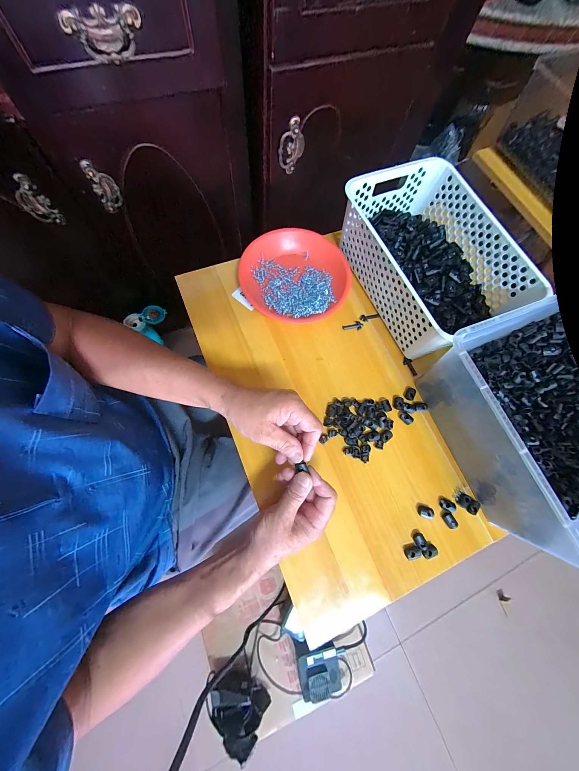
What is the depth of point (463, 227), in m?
0.394
